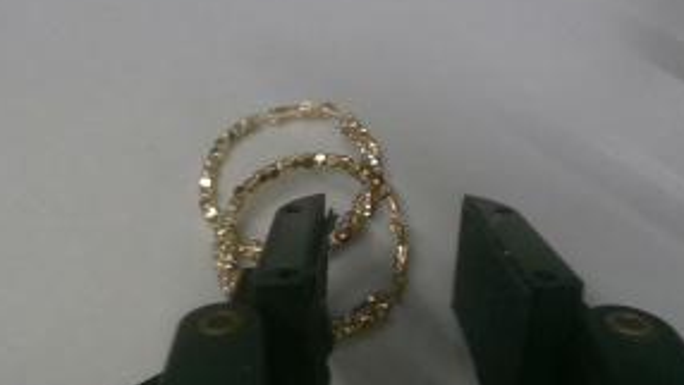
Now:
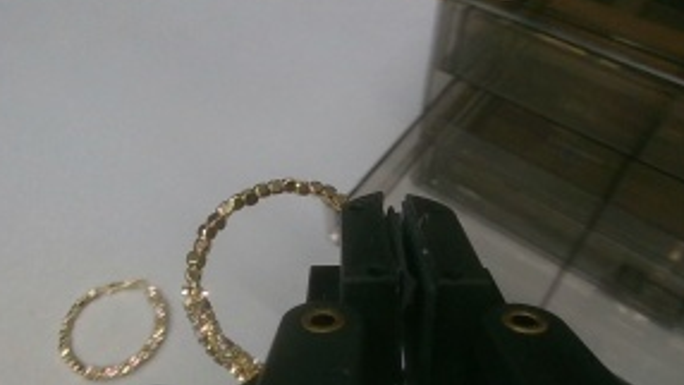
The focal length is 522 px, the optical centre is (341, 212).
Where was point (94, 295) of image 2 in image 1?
[248, 127]
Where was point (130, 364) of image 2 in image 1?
hidden
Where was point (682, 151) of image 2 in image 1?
out of view
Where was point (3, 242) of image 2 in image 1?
[106, 45]
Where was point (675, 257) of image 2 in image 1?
out of view
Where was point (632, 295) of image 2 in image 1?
out of view
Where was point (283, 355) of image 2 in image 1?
on the gripper
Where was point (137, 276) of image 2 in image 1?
[319, 100]
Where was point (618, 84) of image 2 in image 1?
out of view
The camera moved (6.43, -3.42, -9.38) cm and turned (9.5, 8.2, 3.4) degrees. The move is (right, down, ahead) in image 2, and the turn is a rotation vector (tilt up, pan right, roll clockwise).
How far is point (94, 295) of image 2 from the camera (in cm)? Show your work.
In image 1: (248, 127)
Lens distortion: small
Without the rotation = (248, 127) rotated by (-9.5, -8.2, -3.4) degrees = (167, 221)
Shift in y = 221 - 295 = -74 px
Pixels from centre = 221 - 212 = 9 px
Depth = (focal length · move down - pixels from centre · move ahead) / shift = (522 · (-3.42) - 9 · (-9.38)) / (-74) = (-1785.24 - (-84.42)) / (-74) = -1700.82 / (-74) = 23.0 cm
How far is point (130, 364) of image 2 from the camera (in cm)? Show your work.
In image 1: hidden, so can't triangulate
Depth ≈ 20.8 cm
